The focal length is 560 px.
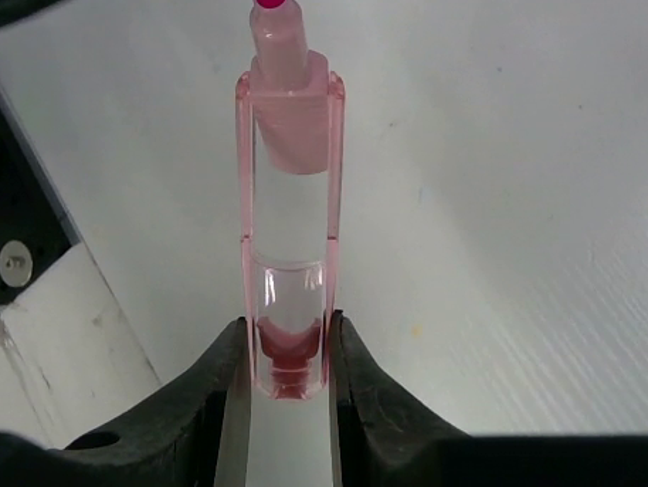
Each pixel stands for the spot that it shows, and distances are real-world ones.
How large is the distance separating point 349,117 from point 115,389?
0.21 meters

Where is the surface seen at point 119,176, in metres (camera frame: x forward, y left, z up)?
(0.332, 0.122, 0.040)

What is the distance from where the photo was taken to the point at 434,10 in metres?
0.26

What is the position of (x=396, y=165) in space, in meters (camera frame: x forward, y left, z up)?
(0.270, -0.034, 0.037)

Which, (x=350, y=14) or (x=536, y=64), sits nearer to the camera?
(x=536, y=64)

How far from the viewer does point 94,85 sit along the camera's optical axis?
0.34 metres

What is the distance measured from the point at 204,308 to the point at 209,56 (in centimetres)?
13.9

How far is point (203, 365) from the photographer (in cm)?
10.7

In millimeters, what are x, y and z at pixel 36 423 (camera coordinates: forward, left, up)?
(360, 190, -119)

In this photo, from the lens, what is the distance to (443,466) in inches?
1.28

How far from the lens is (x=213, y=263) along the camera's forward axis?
0.31 m

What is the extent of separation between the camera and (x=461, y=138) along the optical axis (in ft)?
0.85

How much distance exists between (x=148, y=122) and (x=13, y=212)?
0.11 metres

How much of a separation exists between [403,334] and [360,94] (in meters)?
0.12

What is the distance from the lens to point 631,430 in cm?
23.1

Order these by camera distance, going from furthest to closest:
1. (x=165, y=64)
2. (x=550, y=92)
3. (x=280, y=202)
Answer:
(x=165, y=64) > (x=280, y=202) > (x=550, y=92)

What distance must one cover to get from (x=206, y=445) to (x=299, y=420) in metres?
0.23

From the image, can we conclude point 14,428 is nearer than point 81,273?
No

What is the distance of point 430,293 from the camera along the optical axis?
10.36 inches

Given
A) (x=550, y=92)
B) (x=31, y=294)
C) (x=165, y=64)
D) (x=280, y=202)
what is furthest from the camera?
(x=31, y=294)

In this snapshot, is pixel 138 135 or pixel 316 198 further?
pixel 138 135

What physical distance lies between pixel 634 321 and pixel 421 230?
9.7cm

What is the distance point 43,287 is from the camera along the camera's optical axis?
1.155 feet
